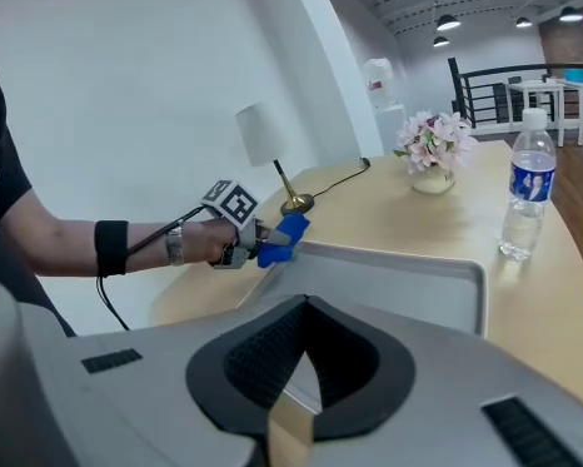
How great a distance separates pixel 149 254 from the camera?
0.870 feet

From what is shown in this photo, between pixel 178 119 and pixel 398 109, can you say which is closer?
pixel 178 119

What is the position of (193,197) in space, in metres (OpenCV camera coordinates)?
(-0.386, -0.132, 0.692)

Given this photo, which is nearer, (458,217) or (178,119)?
(458,217)

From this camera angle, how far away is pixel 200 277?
0.60 m

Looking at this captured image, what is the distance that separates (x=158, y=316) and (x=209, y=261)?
0.39 m

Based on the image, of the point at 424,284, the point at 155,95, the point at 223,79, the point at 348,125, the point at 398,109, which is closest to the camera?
the point at 424,284

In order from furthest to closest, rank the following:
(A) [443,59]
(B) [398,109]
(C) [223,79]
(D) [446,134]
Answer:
(A) [443,59] > (B) [398,109] > (C) [223,79] > (D) [446,134]

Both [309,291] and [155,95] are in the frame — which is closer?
[309,291]

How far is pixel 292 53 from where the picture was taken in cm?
88.7

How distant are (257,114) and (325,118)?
0.82 metres

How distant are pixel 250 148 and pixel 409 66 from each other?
5.83 metres

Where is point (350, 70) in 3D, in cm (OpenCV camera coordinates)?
(41.9, -117.5, 102.0)

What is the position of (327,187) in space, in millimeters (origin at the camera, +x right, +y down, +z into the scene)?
(146, -189, 746)

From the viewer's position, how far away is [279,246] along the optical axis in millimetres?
406

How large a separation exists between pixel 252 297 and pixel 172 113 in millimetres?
720

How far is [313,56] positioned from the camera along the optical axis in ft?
2.79

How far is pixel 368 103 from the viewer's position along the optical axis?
1.23 meters

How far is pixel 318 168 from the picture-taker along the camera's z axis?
1009mm

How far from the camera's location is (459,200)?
34.7 cm

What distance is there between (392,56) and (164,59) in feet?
18.57

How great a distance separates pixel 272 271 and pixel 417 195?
1.399 feet

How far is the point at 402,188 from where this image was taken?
0.50 metres
